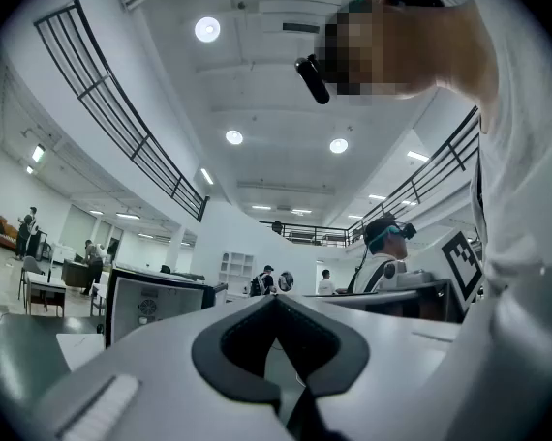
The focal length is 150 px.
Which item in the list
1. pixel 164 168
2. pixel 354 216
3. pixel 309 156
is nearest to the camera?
pixel 164 168

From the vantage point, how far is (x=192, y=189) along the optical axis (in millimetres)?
4464

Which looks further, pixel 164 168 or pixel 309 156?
pixel 309 156

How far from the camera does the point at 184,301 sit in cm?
65.8

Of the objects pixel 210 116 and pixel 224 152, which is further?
pixel 224 152

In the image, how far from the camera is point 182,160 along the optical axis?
3825mm

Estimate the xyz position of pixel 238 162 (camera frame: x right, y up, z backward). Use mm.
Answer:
(-1665, 2598, -6251)

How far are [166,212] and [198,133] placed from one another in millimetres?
2688

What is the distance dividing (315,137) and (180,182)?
15.294 feet

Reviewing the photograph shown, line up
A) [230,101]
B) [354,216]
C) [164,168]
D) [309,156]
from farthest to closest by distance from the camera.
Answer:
1. [354,216]
2. [309,156]
3. [230,101]
4. [164,168]

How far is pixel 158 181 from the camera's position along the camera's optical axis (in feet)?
9.83

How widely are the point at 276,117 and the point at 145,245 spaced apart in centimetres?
888.9

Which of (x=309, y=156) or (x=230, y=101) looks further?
(x=309, y=156)

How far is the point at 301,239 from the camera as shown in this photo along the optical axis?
6.80 m

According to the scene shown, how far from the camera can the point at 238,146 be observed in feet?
17.82

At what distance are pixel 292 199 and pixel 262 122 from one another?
4685mm

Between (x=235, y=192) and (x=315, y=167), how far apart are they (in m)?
4.53

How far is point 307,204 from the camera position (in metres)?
8.65

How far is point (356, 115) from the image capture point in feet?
12.07

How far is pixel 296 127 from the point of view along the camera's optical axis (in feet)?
14.72

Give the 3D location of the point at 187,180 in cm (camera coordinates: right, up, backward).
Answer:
(-284.6, 130.9, -423.2)

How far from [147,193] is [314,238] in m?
6.41

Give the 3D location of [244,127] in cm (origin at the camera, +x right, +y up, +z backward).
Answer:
(-110.1, 332.0, -465.1)
